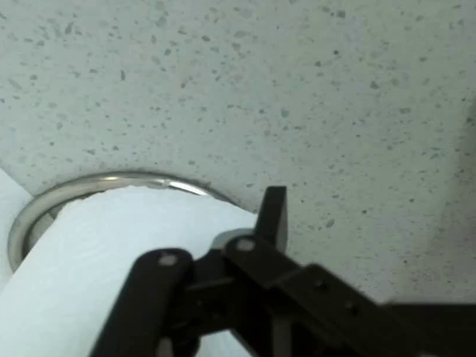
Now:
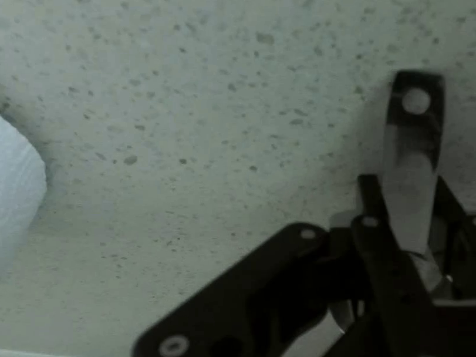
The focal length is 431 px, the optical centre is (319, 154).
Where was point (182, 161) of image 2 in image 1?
[363, 212]
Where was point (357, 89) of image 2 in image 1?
[467, 120]
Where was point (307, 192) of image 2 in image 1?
[453, 206]
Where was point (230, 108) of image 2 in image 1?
[391, 163]
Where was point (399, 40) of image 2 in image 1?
out of view
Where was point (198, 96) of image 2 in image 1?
[370, 162]
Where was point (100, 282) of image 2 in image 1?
hidden
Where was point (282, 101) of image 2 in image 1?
[422, 146]
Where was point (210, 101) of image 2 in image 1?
[377, 162]
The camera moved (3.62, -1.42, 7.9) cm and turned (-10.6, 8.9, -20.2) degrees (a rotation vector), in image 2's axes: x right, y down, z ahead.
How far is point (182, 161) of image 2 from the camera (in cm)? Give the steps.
Match in image 1: (363, 212)
Lens distortion: small
With the camera's turn undone = (363, 212) rotated by (10.6, -8.9, 20.2) degrees = (288, 133)
Disparity in x = 288 − 182 = 106 px
Pixels from centre = 288 − 319 = -31 px
Depth = (focal length × move right − pixels from centre × move ahead) ÷ disparity = (431 × 3.62 − (-31) × 7.9) ÷ 106 = (1560.22 − (-244.9)) ÷ 106 = 1805.12 ÷ 106 = 17.0 cm
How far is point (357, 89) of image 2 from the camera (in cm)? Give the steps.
Match in image 1: (467, 120)
Lens distortion: small
With the camera's turn undone = (467, 120) rotated by (10.6, -8.9, 20.2) degrees = (415, 84)
Disparity in x = 415 − 357 = 58 px
Pixels from centre = 415 − 319 = 96 px
Depth = (focal length × move right − pixels from centre × move ahead) ÷ disparity = (431 × 3.62 − 96 × 7.9) ÷ 58 = (1560.22 − 758.4) ÷ 58 = 801.82 ÷ 58 = 13.8 cm
